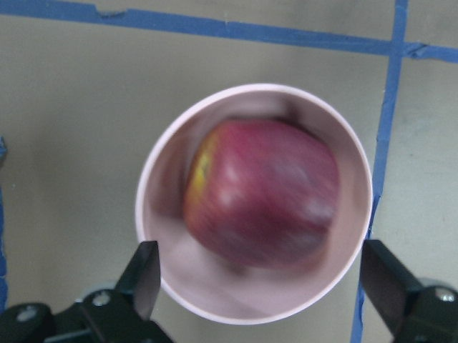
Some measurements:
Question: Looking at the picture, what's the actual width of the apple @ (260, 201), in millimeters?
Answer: That'd be about 73 mm.

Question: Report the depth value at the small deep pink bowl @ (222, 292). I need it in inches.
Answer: Around 7.1 in.

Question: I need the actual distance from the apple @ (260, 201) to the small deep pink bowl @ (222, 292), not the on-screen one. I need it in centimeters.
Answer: It's about 6.4 cm.

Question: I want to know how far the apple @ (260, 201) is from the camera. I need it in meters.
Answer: 0.149 m, roughly.

